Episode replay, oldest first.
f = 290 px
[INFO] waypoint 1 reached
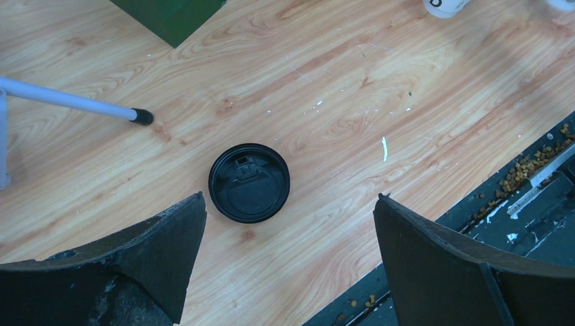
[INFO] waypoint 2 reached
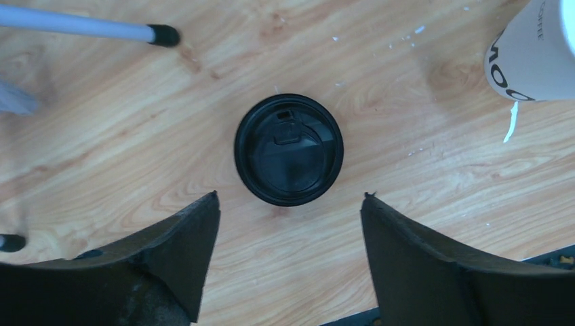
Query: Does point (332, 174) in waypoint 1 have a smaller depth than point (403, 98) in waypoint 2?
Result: no
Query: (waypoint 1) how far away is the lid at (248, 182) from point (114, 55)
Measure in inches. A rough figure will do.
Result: 10 inches
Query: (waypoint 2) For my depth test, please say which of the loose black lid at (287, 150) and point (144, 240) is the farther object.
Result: the loose black lid at (287, 150)
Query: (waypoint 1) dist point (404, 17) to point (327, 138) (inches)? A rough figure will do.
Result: 10 inches
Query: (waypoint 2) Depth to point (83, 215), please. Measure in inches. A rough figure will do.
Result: 12 inches
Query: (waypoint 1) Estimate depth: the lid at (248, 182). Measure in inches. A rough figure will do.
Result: 14 inches
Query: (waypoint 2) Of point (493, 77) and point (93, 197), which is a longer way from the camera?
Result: point (93, 197)
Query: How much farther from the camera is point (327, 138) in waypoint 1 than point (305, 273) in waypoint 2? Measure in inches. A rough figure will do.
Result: 4 inches
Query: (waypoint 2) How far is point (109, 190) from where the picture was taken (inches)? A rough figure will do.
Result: 12 inches
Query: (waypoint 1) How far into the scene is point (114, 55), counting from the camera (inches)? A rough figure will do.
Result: 16 inches
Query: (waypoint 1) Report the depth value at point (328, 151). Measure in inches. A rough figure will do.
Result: 15 inches
